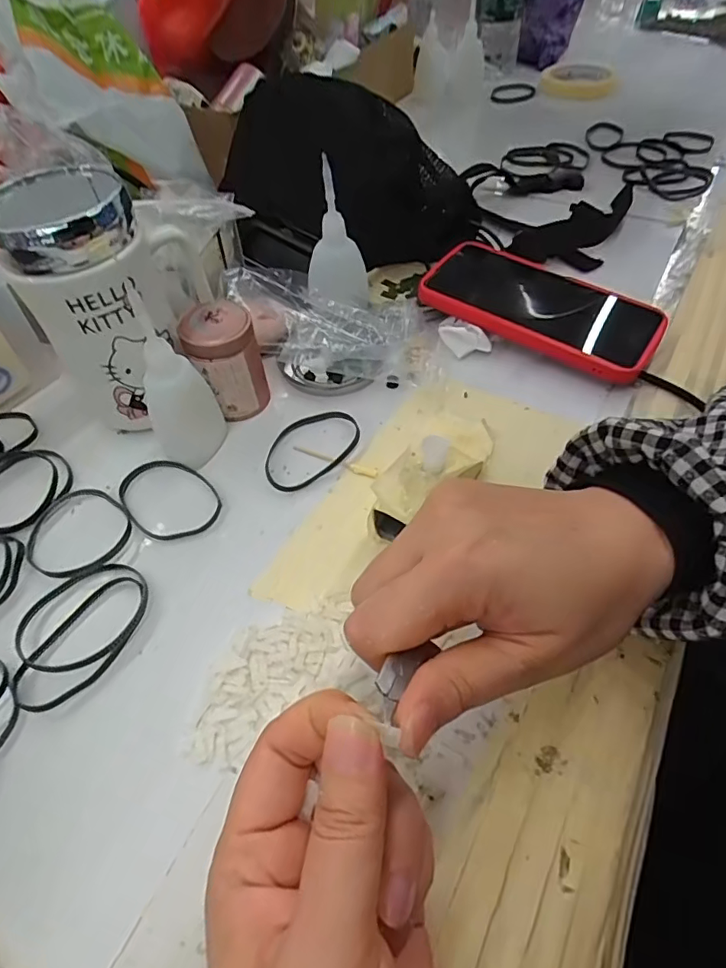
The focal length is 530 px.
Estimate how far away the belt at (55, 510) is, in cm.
30.3
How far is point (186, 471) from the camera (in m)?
0.316
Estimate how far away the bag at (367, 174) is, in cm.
45.5
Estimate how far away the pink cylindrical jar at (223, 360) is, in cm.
34.4
